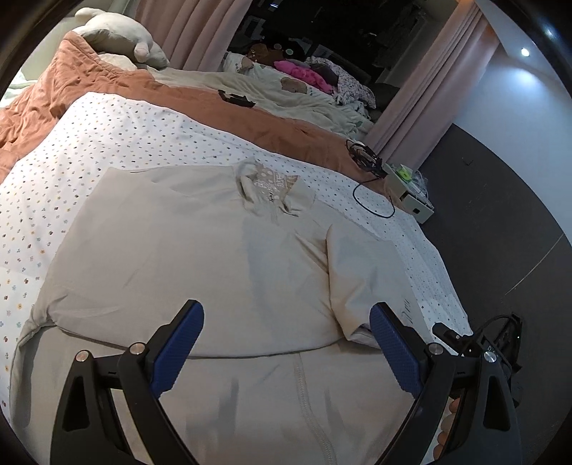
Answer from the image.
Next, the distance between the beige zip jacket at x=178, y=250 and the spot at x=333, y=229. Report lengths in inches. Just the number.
11.5

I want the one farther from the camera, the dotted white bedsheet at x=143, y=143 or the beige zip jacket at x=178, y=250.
dotted white bedsheet

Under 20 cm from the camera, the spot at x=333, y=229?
No.

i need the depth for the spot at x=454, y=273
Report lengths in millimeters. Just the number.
1224

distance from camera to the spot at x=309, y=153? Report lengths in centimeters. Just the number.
61.0

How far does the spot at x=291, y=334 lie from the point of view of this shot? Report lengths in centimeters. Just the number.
25.0

